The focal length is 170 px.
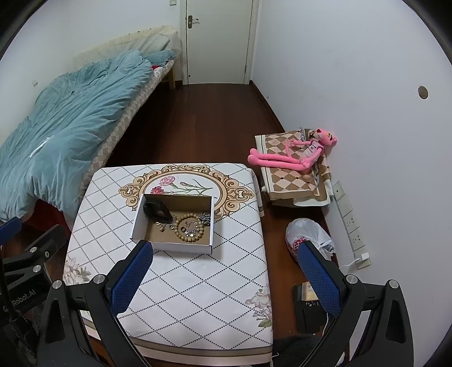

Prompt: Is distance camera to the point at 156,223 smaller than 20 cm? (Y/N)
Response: N

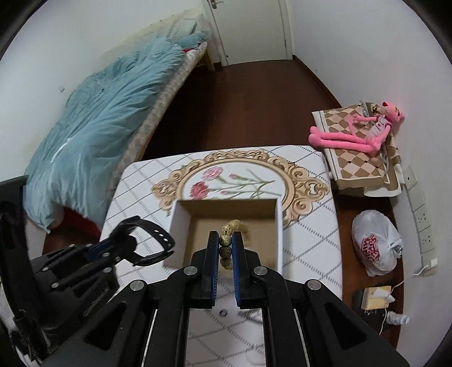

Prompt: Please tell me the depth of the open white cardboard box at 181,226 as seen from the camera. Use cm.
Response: 31.3

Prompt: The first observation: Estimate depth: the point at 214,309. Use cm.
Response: 31.5

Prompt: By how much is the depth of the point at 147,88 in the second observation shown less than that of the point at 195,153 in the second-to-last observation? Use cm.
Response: 60.3

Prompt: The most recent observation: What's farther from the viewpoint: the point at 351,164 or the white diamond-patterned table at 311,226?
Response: point at 351,164

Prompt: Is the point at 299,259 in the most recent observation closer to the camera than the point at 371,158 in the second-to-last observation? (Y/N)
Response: Y

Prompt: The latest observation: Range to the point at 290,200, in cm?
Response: 32.4

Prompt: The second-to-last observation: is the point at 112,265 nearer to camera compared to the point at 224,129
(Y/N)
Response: Y

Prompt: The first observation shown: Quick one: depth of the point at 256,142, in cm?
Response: 103.5

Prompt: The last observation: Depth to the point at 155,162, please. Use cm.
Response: 47.3

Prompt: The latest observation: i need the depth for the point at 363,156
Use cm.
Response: 55.7

